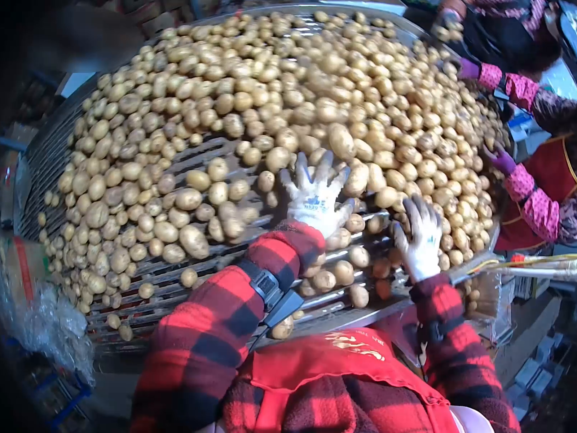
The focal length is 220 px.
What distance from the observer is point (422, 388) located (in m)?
0.152

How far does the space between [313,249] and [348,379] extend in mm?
212

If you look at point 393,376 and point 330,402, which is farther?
point 393,376

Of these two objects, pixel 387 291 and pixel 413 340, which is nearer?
pixel 413 340

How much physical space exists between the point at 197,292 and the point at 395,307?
44.6 cm

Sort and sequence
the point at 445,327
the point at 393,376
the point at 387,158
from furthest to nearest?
the point at 387,158 > the point at 445,327 > the point at 393,376

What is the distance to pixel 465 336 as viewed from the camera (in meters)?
0.241

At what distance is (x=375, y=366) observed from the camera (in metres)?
0.186

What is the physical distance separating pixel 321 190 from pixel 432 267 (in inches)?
10.20

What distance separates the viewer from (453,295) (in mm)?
299

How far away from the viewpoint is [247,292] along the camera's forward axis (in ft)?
0.943

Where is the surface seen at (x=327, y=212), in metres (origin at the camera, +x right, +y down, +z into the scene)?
(0.069, -0.007, 0.392)

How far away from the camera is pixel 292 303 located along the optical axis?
1.053 ft

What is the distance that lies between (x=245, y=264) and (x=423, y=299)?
0.320 meters

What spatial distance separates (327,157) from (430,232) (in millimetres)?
247

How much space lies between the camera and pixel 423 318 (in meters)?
0.324

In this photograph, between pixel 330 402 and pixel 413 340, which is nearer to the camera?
pixel 330 402

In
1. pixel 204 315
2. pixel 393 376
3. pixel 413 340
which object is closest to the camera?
pixel 393 376

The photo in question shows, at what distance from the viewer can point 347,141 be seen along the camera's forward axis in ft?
1.387

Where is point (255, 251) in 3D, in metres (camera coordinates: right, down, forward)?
(-0.050, 0.053, 0.330)

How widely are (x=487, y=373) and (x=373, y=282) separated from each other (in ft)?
1.181

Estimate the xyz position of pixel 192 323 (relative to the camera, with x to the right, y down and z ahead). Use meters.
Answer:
(-0.123, 0.126, 0.230)

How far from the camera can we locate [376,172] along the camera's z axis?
0.455m
